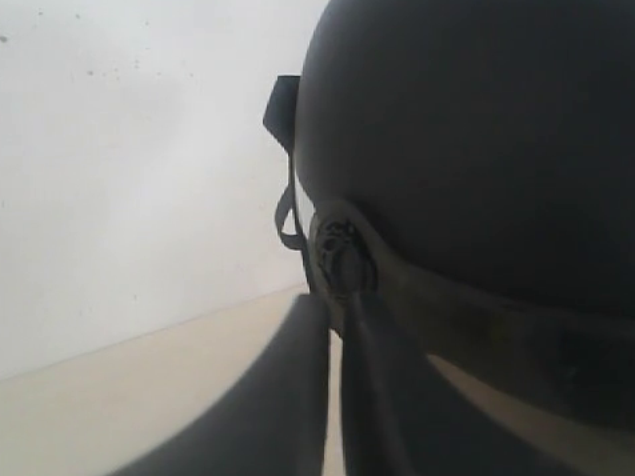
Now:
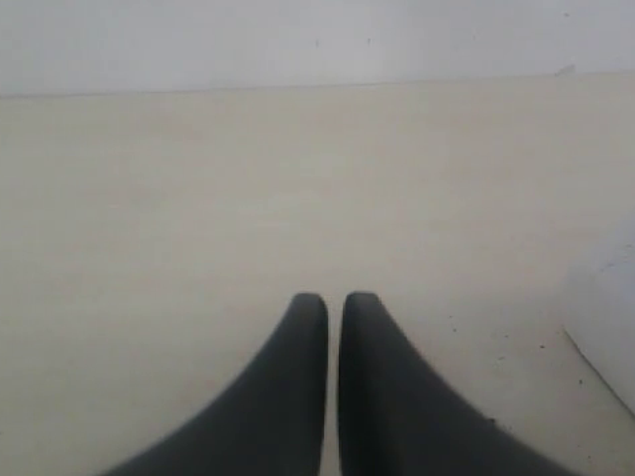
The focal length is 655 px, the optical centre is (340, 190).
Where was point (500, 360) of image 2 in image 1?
out of view
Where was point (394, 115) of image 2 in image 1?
[184, 386]
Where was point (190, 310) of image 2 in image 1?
out of view
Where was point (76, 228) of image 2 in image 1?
out of view
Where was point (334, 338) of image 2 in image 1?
on the gripper
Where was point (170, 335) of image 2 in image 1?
out of view
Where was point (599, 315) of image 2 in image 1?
out of view
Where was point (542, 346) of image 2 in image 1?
out of view
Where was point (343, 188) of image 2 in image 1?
out of view
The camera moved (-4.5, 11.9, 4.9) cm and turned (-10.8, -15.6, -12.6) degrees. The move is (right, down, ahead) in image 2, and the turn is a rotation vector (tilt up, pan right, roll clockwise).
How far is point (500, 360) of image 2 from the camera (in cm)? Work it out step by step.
Same point in image 1: out of view, so can't triangulate
Depth: about 37.7 cm
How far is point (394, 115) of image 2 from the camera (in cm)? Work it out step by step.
Same point in image 1: (184, 386)
Lens distortion: small
Without the rotation = (184, 386) rotated by (10.8, 15.6, 12.6) degrees = (343, 236)
Disparity in y = 236 - 115 = 121 px
Pixels from centre = 236 - 190 = 46 px
Depth = (focal length * move down - pixels from centre * move ahead) / disparity = (655 * 11.9 - 46 * 4.9) / 121 = (7794.5 - 225.4) / 121 = 7569.1 / 121 = 62.6 cm
